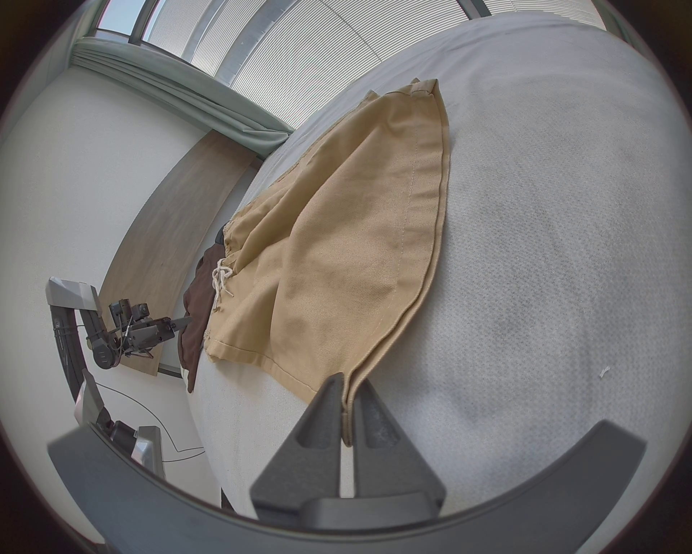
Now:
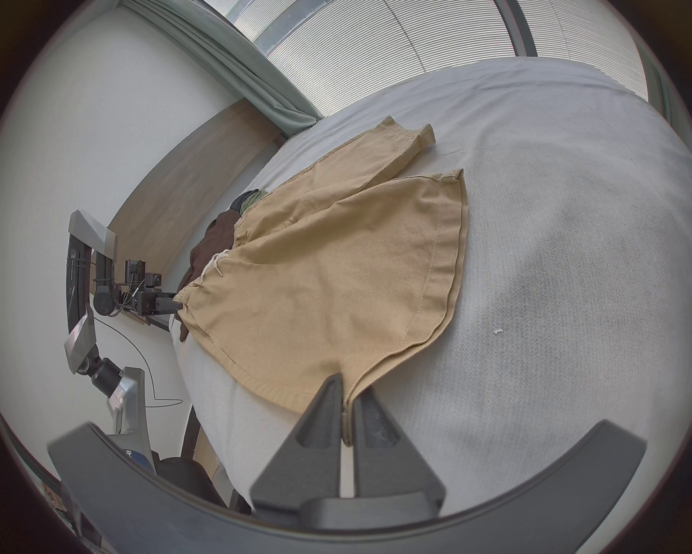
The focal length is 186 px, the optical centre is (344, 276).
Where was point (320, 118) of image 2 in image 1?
[292, 131]
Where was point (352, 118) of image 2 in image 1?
[320, 120]
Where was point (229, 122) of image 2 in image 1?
[202, 156]
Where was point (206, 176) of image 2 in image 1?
[189, 214]
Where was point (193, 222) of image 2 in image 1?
[185, 263]
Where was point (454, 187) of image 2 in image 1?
moved
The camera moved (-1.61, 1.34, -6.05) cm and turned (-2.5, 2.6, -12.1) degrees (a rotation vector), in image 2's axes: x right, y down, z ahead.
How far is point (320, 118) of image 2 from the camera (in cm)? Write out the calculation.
Match in image 1: (292, 131)
Lens distortion: too large to triangulate
Depth ≈ 101.4 cm
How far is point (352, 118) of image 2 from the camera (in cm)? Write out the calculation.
Match in image 1: (320, 120)
Lens distortion: too large to triangulate
Depth ≈ 55.3 cm
